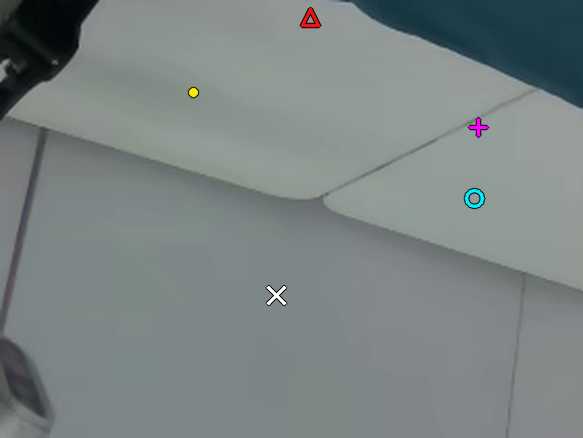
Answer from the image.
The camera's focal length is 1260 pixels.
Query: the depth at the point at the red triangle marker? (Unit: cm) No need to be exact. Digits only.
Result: 61
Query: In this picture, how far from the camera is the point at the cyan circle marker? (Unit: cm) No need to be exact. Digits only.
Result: 81
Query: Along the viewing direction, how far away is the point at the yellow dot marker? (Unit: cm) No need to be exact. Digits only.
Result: 73
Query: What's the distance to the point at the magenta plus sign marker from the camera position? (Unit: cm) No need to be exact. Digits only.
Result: 70
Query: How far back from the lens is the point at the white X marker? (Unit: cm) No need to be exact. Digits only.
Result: 88
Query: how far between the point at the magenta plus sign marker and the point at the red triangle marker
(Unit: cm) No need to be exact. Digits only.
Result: 14
